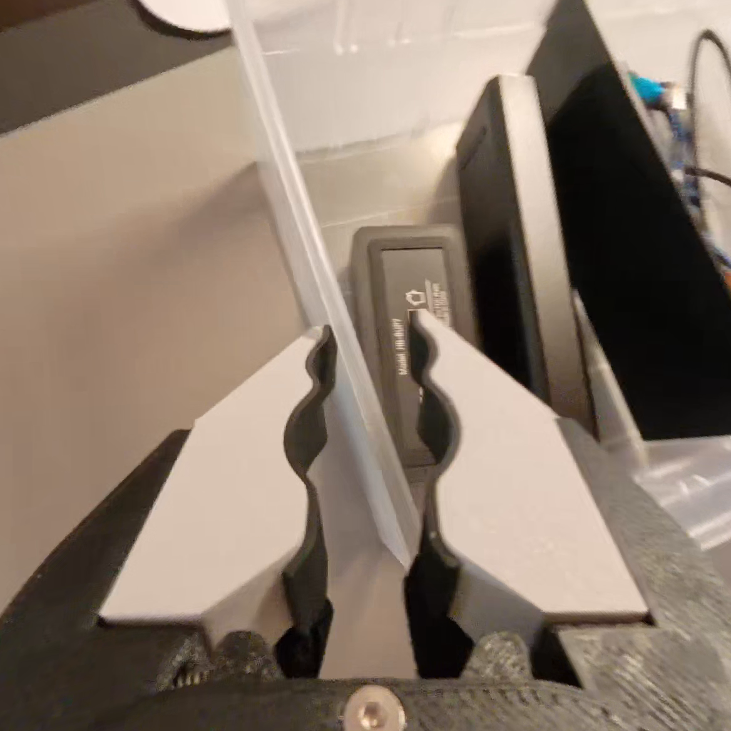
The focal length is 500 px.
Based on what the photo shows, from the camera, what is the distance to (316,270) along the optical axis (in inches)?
5.74

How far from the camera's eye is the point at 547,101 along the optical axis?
0.760 ft

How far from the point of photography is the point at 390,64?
0.735 feet

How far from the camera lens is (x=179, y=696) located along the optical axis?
0.051 m

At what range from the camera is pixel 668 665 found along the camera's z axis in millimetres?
57

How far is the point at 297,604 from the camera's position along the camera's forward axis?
74 millimetres

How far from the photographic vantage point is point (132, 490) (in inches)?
3.20

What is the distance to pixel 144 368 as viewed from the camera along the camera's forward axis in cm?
21.0
